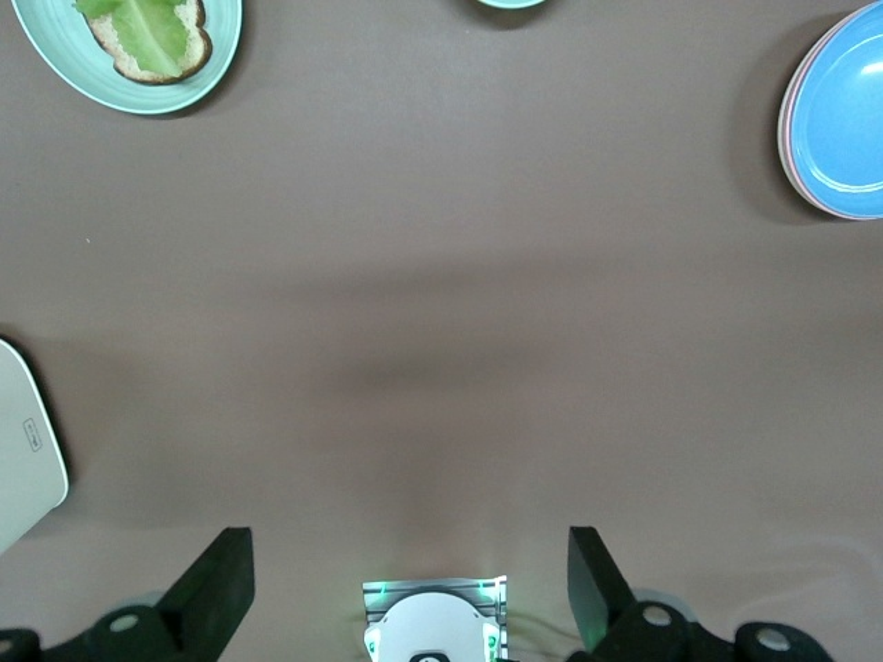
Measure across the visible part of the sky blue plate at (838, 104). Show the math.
Physical size ≈ 16.7 cm
Opposite edges: (836, 33), (836, 214)
Size in the image = 214 − 33 = 181 px
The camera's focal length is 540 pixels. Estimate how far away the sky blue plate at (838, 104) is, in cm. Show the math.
Distance from the camera = focal length × physical size / size in the image = 540 × 16.7 / 181 = 49.8 cm
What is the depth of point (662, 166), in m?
0.55
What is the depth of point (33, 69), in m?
0.50
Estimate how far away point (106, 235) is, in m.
0.56
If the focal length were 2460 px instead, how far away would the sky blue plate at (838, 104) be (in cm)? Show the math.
Distance from the camera = focal length × physical size / size in the image = 2460 × 16.7 / 181 = 227.0 cm
